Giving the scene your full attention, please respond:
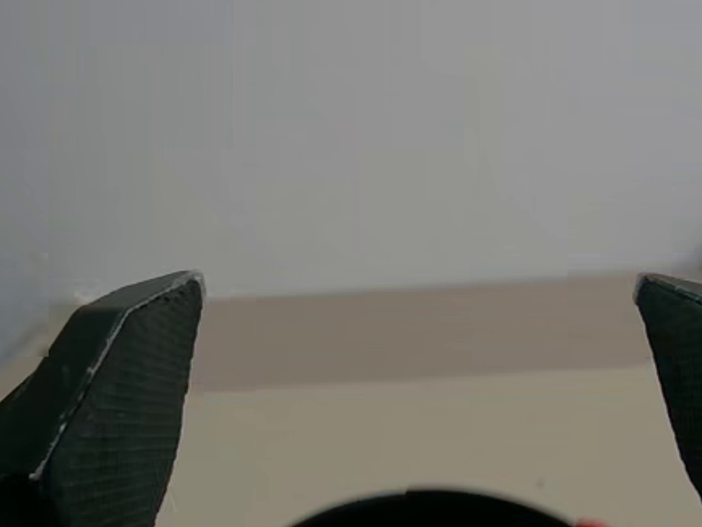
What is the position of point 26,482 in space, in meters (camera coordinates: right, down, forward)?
(-0.028, 0.019, 0.058)

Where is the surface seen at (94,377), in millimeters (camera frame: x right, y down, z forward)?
(-26, 12, 67)

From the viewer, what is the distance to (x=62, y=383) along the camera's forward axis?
0.216ft

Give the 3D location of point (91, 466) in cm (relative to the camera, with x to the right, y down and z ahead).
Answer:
(-2.6, 2.0, 6.5)

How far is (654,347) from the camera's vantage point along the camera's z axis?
0.321 ft

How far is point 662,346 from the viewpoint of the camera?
95mm

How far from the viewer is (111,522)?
0.07 metres

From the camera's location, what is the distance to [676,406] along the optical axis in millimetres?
91

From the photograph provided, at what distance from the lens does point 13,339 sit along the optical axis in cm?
62.7

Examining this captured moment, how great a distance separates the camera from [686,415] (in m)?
0.09

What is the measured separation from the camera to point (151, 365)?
8.2cm

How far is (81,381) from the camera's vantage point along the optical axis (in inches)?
2.58
